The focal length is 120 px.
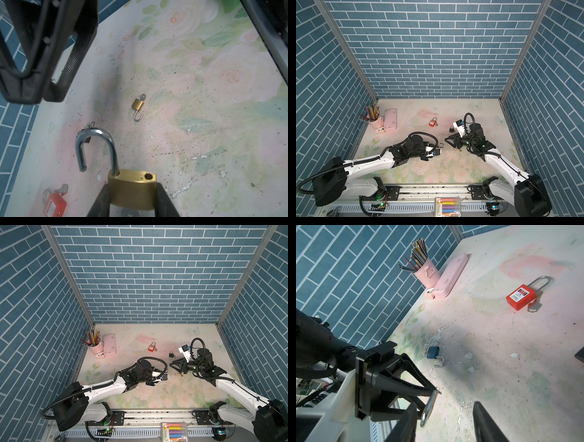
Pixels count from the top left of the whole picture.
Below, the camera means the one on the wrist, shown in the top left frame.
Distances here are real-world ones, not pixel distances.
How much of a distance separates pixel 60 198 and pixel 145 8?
0.533 m

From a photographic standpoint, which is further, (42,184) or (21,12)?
(42,184)

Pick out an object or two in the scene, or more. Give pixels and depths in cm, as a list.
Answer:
- small brass padlock (137, 104): 25.3 cm

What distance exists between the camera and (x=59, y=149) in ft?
1.061

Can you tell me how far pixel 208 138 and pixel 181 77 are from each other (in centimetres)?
11.4

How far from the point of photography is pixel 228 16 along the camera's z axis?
0.254 metres

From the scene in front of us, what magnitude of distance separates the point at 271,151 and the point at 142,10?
431 mm

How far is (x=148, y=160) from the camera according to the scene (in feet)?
0.680

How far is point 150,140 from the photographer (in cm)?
22.0

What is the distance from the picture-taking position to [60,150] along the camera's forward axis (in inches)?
12.65

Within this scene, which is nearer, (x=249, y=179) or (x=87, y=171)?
(x=249, y=179)

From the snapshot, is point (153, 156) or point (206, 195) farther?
point (153, 156)

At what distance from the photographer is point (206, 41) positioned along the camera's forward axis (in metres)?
0.252

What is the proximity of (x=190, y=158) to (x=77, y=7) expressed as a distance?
7.77 inches

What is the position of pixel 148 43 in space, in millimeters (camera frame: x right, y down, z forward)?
(10, -152, 325)

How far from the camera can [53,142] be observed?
1.152 ft

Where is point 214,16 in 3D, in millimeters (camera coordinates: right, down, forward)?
(135, -165, 268)

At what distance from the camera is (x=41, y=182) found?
12.13 inches
